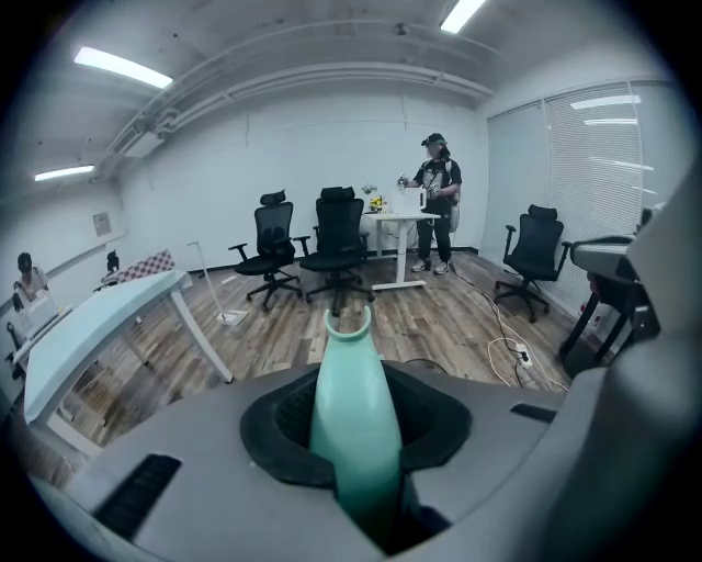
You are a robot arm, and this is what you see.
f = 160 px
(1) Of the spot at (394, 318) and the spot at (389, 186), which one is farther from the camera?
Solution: spot at (389, 186)
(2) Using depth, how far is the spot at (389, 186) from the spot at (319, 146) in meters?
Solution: 1.21
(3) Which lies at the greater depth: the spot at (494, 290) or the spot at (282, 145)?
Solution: spot at (282, 145)
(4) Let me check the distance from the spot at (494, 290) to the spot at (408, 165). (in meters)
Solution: 2.11
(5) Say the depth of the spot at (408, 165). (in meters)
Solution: 2.16
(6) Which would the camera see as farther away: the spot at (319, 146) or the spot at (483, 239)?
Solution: spot at (483, 239)
